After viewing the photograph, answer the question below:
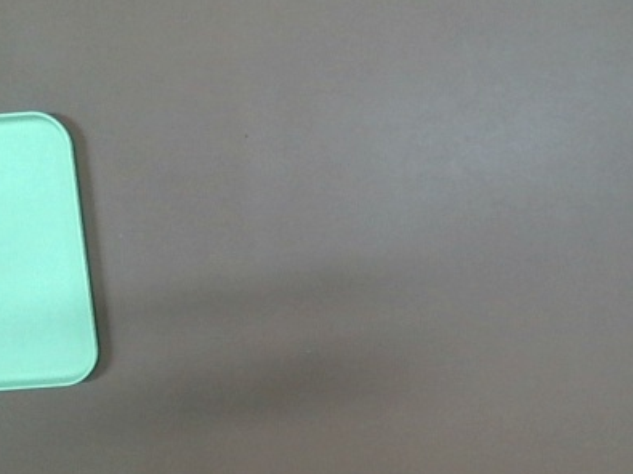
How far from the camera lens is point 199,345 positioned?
0.62 m

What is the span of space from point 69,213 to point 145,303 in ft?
0.37

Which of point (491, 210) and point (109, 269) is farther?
point (109, 269)

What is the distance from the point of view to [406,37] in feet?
1.91

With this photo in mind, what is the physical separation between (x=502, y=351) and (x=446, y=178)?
17.7cm

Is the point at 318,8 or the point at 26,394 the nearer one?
the point at 318,8

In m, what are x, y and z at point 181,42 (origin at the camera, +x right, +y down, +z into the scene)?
(-0.125, -0.182, 0.607)

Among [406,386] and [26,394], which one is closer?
[406,386]

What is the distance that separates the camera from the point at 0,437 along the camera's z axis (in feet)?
2.14

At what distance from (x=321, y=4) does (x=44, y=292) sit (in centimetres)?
38.6

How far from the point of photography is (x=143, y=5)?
1.999 feet

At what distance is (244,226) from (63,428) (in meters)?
0.28

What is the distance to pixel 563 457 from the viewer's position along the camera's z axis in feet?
1.92

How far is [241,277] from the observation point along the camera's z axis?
2.014 ft

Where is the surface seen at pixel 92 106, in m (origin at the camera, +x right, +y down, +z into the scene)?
(-0.212, -0.124, 0.620)

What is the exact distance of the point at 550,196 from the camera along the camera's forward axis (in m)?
0.57

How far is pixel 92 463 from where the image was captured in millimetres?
643

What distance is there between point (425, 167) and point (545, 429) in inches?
11.25

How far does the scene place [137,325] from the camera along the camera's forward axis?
0.63 metres

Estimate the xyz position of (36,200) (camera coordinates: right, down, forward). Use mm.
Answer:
(-269, -34, 629)

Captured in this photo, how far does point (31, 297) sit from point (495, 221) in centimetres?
45.9
